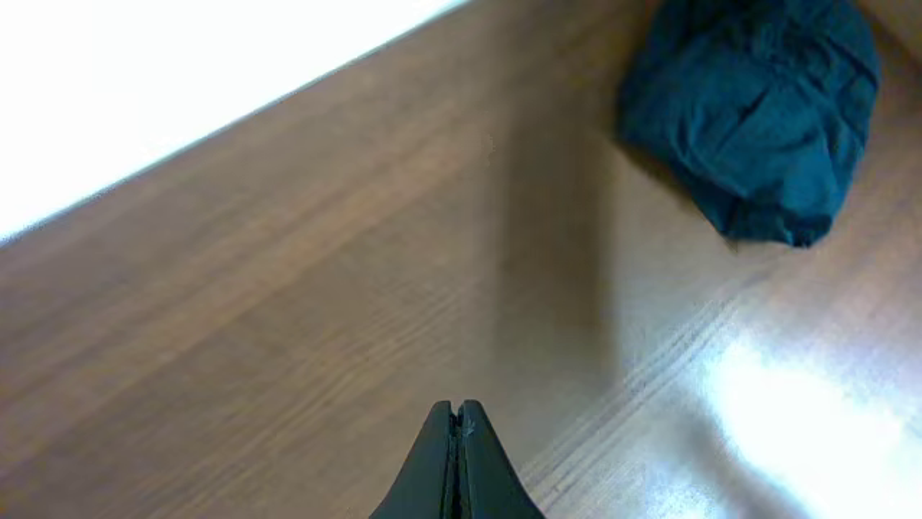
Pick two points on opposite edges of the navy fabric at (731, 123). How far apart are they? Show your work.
Real size ≈ 25.6 cm
Edge pixels: (618, 123), (867, 123)
Size in the image = 867 - 618 = 249 px
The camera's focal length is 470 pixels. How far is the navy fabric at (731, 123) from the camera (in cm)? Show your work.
Distance from the camera = focal length · real size / size in the image = 470 · 25.6 / 249 = 48.3 cm
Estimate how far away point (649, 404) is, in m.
0.408
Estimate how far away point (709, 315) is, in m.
0.445
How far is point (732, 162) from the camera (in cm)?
43.9
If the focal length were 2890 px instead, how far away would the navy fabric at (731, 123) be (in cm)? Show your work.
Distance from the camera = focal length · real size / size in the image = 2890 · 25.6 / 249 = 297.1 cm
